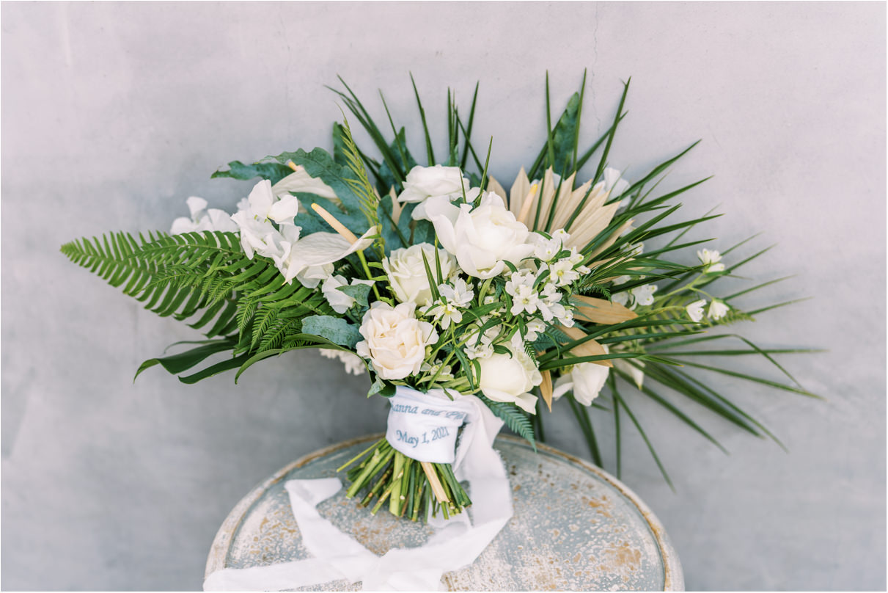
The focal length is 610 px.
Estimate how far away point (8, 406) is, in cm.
68.7
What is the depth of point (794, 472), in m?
0.66
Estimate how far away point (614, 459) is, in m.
0.70
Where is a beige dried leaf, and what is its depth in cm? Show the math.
Location: (603, 310)
Endpoints: (573, 299), (635, 318)
Apparent span = sqrt((635 - 573)**2 + (318 - 299)**2) = 65 px
Real span ~ 5.2 cm
Distance = focal length * real span / apparent span = 610 * 5.2 / 65 = 48.8 cm
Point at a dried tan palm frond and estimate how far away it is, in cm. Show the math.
Location: (564, 208)
Endpoints: (509, 192), (627, 227)
Apparent span = sqrt((627 - 509)**2 + (227 - 192)**2) = 123 px
Real span ~ 10.4 cm
Distance = focal length * real span / apparent span = 610 * 10.4 / 123 = 51.6 cm
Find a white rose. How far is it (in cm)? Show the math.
Location: (479, 234)
Endpoints: (425, 208), (527, 256)
Apparent span = sqrt((527 - 425)**2 + (256 - 208)**2) = 113 px
Real span ~ 7.8 cm
Distance = focal length * real span / apparent span = 610 * 7.8 / 113 = 42.1 cm
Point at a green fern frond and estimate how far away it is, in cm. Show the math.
Location: (512, 419)
Endpoints: (479, 393), (535, 438)
Apparent span = sqrt((535 - 479)**2 + (438 - 393)**2) = 72 px
Real span ~ 5.7 cm
Distance = focal length * real span / apparent span = 610 * 5.7 / 72 = 48.3 cm
